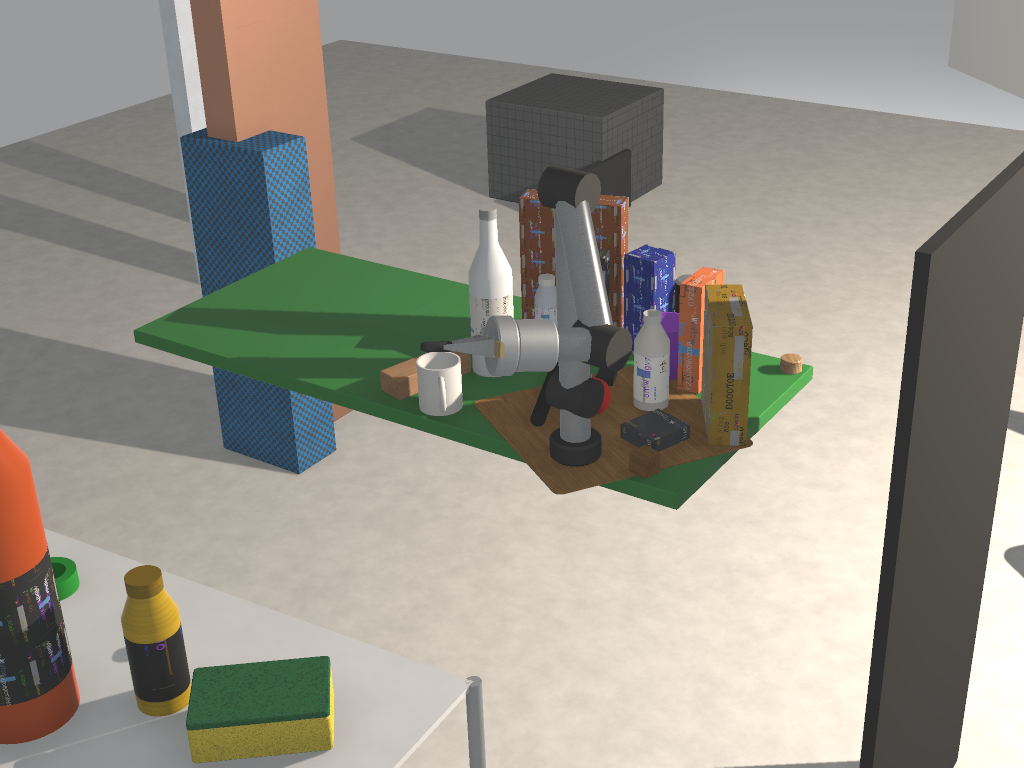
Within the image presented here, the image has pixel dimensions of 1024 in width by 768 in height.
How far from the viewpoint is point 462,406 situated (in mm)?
2346

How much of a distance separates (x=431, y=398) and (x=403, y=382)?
8.2cm

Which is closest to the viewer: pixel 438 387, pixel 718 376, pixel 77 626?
pixel 77 626

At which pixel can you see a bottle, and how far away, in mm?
[488,282], 2362 mm

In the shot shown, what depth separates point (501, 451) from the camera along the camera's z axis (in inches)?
88.29

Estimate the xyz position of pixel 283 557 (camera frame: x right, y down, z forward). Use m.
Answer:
(-0.546, 0.414, 3.302)

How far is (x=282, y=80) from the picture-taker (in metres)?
3.412

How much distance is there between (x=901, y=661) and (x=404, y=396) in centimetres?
91.7

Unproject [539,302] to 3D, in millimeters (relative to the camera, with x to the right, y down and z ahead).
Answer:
(50, -148, 2516)

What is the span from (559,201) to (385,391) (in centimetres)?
59.1

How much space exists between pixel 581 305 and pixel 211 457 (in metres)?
2.069

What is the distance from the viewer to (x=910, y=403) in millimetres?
1781

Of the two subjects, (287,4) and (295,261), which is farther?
(287,4)

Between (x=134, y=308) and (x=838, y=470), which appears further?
(x=134, y=308)

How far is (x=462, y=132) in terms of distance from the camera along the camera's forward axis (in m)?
6.424

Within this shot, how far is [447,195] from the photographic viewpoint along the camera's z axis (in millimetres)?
5630

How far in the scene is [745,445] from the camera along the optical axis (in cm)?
219.3

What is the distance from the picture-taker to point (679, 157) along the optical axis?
19.649ft
